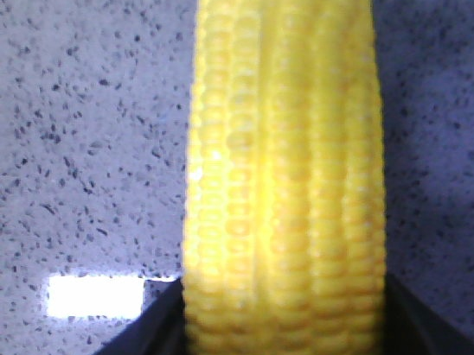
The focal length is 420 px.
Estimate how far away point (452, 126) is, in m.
0.133
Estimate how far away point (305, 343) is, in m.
0.080
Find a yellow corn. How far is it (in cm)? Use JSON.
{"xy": [283, 245], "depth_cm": 8.0}
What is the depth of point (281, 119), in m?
0.083
